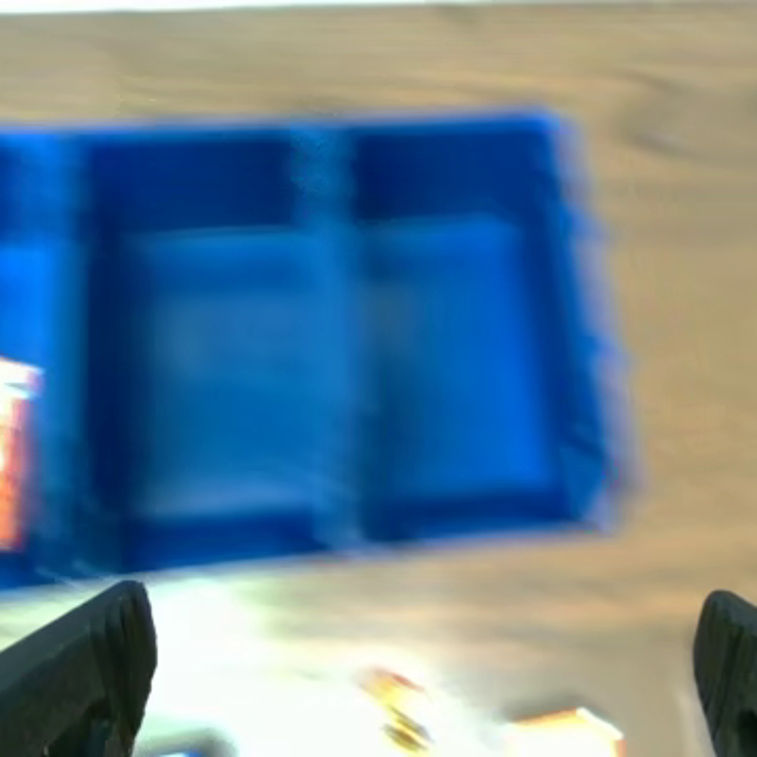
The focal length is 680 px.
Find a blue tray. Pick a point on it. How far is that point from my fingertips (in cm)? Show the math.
Where the fingertips would meet: at (411, 632), depth: about 9.6 cm
Blue tray: at (287, 295), depth: about 33.0 cm
Forward = object depth - fingertip depth = 33.0 - 9.6 = 23.4 cm
Right of the fingertips: about -6.0 cm
Down from the fingertips: about -7.7 cm
Distance = sqrt(forward^2 + right^2 + down^2) = sqrt(23.4^2 + (-6.0)^2 + (-7.7)^2) = 25.4 cm
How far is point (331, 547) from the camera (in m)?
0.27
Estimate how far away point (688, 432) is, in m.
0.34
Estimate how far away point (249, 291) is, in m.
0.33
